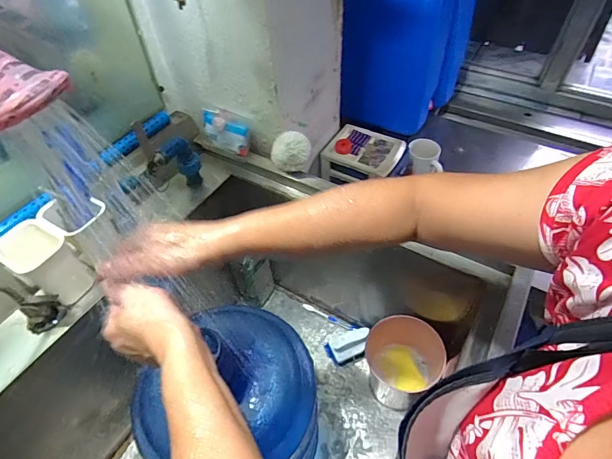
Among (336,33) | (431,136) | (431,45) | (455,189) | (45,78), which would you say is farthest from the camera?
(431,136)

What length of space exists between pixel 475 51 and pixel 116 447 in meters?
1.626

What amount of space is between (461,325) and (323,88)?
0.547 m

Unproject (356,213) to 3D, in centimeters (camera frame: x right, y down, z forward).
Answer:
(5.1, -1.6, 39.2)

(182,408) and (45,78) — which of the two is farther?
(182,408)

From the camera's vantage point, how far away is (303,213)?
15.59 inches

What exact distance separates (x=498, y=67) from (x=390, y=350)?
1.078 m

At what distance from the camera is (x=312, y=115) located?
0.822 m

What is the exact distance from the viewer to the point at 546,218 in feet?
0.903

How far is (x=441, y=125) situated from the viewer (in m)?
1.177

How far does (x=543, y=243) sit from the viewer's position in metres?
0.282

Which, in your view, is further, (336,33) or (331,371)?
(331,371)

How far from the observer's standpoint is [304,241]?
0.397 m

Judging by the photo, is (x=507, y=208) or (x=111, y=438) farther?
(x=111, y=438)

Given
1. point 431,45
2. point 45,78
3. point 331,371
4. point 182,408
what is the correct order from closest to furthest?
point 45,78
point 182,408
point 331,371
point 431,45

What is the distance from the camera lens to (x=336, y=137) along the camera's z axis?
925 mm

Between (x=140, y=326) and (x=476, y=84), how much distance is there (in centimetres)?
131.1

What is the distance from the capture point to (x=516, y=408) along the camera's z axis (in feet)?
0.830

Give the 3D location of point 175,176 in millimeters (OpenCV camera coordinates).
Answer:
(-255, -103, 750)

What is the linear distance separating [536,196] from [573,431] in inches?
6.30

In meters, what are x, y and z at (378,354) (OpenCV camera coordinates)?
(0.154, 0.269, 0.822)

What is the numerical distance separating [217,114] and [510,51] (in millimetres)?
1276

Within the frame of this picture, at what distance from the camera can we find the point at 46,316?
0.571 meters
